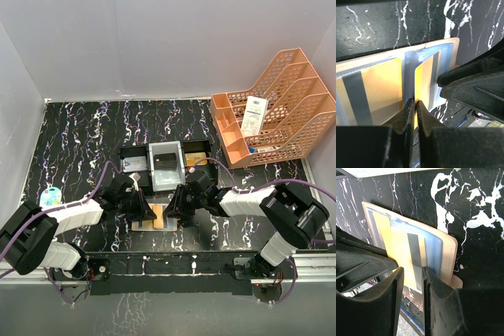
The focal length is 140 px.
Measured left/right from the fingertips, the holder near (x=448, y=248) sits 3.1 centimetres to the right.
Looking through the camera, the gold card near (x=401, y=255) is about 16.5 centimetres away.
To line up with the gold card near (x=401, y=255), the gripper must shift left.
